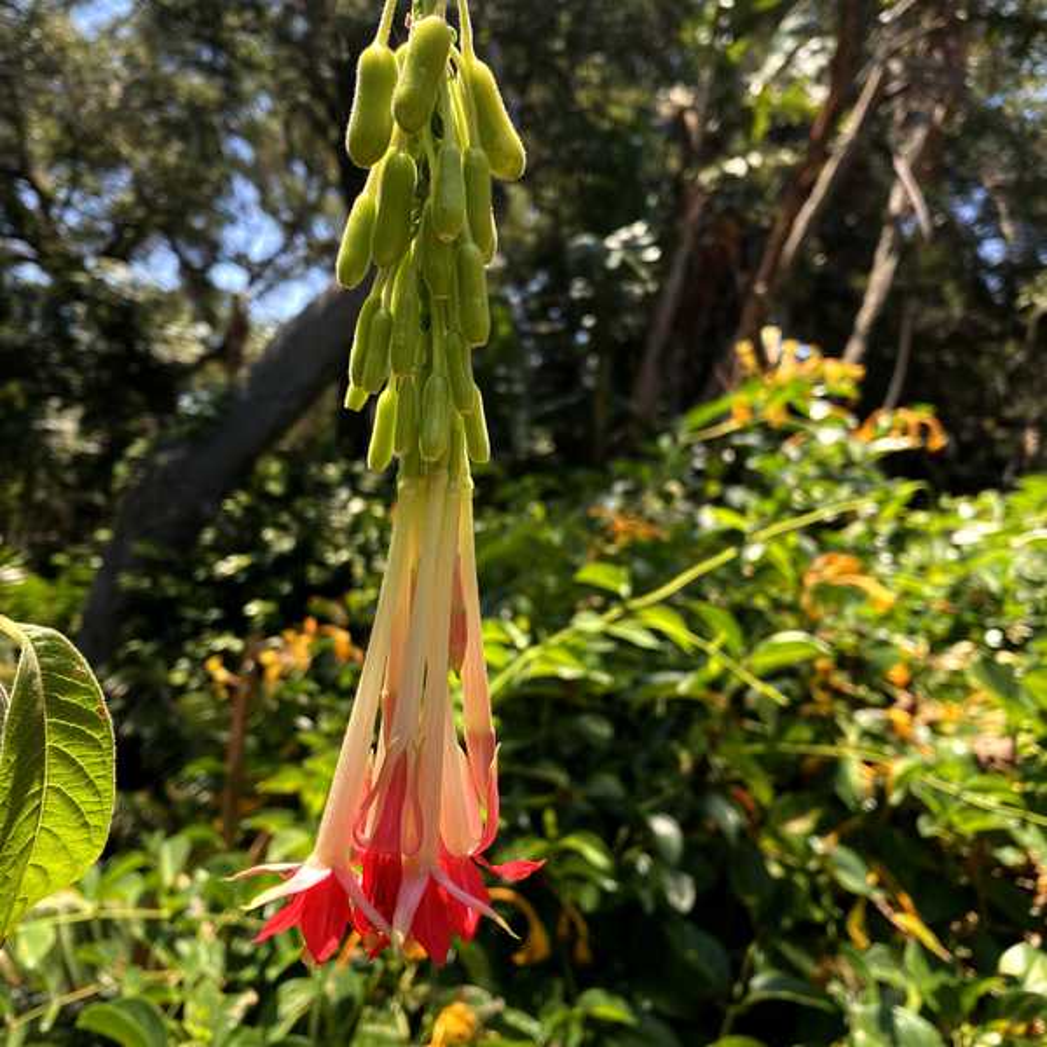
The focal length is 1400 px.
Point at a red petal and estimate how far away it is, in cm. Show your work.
Position in the image: (325, 918)
Endpoints: (320, 962), (330, 876)
Size in the image = √((330 - 320)² + (962 - 876)²) = 87 px
Physical size ≈ 1.3 cm
Depth = focal length · physical size / size in the image = 1400 · 1.3 / 87 = 20.9 cm
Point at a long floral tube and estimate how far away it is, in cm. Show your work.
Position in the image: (409, 756)
Endpoints: (374, 951), (454, 473)
Size in the image = √((454 - 374)² + (951 - 473)²) = 485 px
Physical size ≈ 7.3 cm
Depth = focal length · physical size / size in the image = 1400 · 7.3 / 485 = 21.1 cm
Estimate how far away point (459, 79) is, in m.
0.211
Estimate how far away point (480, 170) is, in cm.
20.6
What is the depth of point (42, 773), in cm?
18.5
